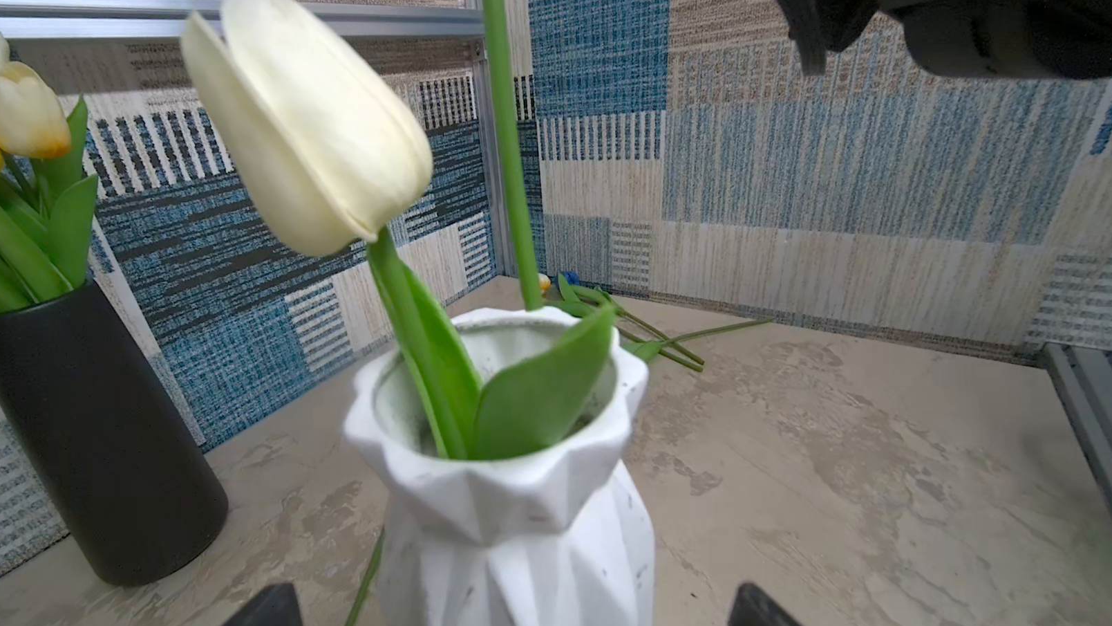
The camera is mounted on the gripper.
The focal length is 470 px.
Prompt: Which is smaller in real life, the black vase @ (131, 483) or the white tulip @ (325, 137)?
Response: white tulip

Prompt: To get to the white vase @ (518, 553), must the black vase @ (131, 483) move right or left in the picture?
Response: right

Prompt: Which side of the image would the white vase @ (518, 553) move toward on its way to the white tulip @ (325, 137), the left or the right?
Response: left

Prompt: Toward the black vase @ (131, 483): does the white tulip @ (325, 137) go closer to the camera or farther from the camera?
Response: farther

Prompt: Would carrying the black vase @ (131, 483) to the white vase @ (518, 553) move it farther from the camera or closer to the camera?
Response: closer

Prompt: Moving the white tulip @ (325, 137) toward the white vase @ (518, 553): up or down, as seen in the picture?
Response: down

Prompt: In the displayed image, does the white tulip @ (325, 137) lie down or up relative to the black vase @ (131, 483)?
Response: up

